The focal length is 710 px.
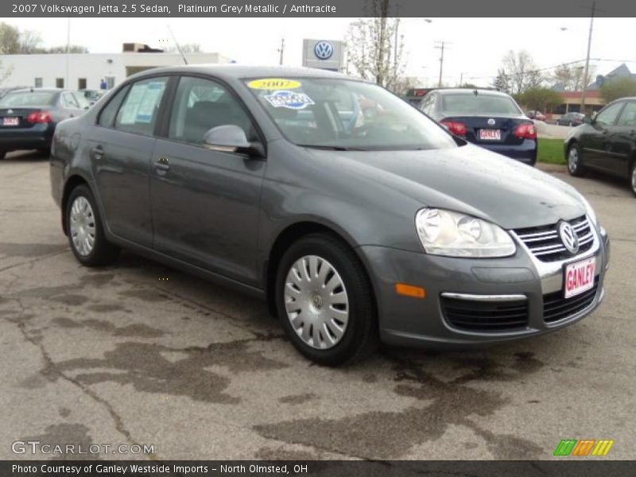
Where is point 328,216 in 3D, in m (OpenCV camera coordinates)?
(0.05, -0.11, 3.60)

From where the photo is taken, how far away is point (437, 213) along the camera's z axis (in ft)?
11.3

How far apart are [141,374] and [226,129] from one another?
142cm

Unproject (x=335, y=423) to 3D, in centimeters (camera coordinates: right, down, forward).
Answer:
(8, 81, 313)

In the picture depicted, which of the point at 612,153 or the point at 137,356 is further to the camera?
the point at 612,153

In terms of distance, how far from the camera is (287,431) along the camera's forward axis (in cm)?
306

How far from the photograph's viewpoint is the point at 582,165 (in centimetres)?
1196

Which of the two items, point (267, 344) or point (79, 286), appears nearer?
point (267, 344)

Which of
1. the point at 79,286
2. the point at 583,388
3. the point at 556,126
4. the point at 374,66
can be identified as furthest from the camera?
the point at 556,126

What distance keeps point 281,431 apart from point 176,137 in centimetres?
234

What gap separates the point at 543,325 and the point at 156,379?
6.35 feet

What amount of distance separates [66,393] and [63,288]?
1883 mm

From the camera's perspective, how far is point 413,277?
3.36 meters

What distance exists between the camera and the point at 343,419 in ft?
10.4

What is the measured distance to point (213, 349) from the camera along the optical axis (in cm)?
400

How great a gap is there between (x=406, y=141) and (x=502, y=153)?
19.8ft

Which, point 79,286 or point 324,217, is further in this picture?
point 79,286

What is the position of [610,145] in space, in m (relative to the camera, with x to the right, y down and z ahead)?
(4.43, -1.41, 10.81)

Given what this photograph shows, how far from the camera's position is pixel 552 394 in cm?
346

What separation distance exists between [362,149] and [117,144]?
6.46 feet

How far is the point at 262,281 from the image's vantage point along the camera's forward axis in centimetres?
404

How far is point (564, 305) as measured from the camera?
3.62 metres

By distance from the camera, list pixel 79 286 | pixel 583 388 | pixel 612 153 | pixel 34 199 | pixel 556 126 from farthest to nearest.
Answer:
pixel 556 126
pixel 612 153
pixel 34 199
pixel 79 286
pixel 583 388
